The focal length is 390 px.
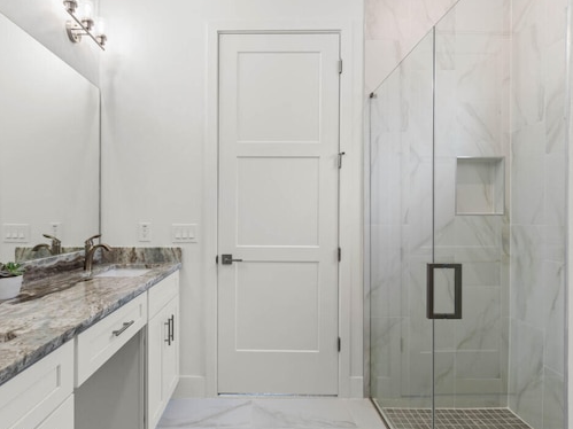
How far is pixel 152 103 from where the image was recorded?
2.51 metres

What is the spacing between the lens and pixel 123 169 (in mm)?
2510

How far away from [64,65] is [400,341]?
2.40 m

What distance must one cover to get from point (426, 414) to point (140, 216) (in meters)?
1.96

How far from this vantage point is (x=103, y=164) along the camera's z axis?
2.50 meters

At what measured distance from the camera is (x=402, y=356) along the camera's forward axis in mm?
2147

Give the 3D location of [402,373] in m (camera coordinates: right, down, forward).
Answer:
(0.61, 0.85, 2.14)

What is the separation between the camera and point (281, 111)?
258 cm

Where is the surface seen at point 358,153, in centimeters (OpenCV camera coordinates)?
(46, -40, 260)

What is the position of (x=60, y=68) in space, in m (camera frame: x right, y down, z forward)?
(-1.25, -0.81, 2.06)

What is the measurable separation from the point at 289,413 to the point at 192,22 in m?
2.55

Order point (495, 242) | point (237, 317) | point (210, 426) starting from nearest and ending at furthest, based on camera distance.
point (495, 242), point (210, 426), point (237, 317)

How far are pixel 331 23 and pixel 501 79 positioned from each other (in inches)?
56.0

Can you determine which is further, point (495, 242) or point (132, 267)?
point (132, 267)

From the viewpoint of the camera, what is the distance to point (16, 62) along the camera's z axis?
1.69 m

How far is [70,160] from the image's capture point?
2165mm

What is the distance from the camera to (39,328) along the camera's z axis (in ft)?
3.47

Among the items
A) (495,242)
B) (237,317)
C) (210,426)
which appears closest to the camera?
(495,242)

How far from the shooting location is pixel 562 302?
1.25 m

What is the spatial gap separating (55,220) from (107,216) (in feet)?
1.59

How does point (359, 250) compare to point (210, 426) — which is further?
point (359, 250)

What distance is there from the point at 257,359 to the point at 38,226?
154 cm
